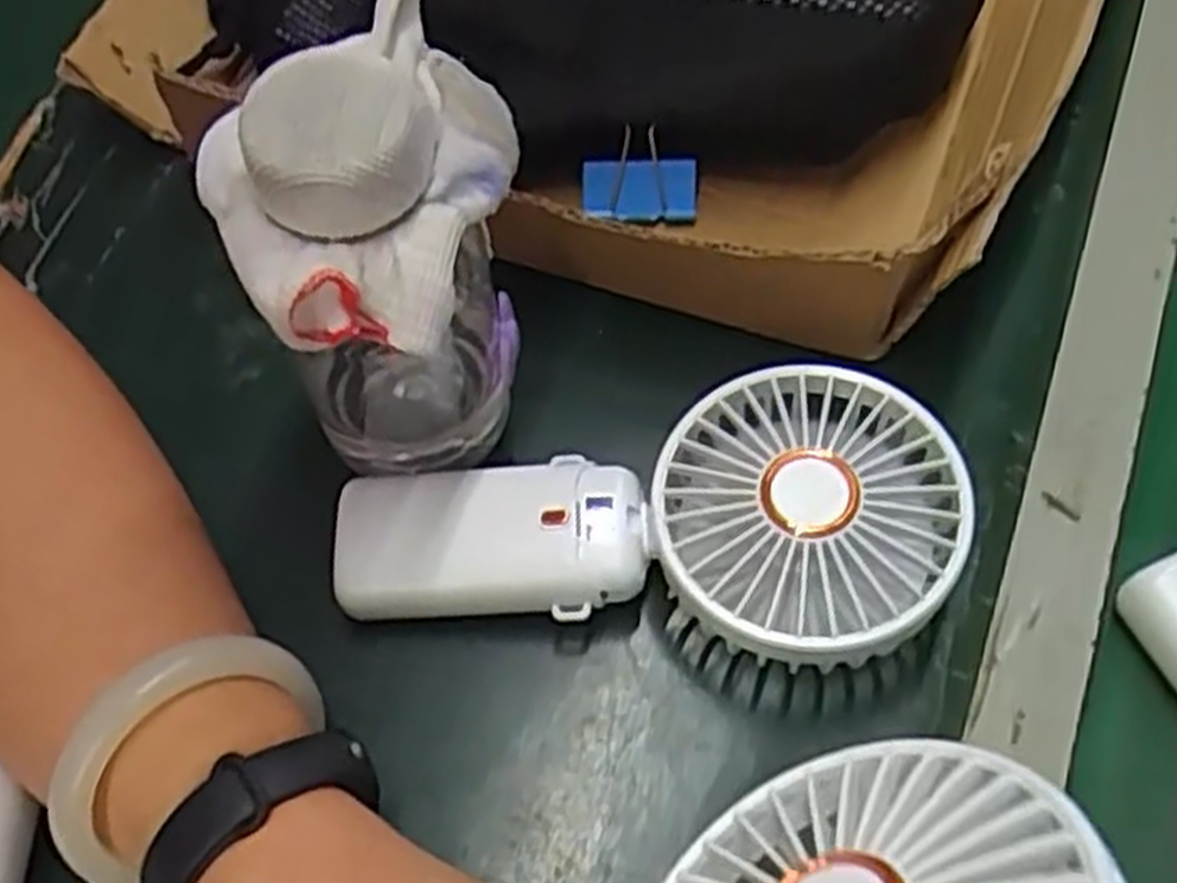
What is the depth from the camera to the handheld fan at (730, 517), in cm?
33.6
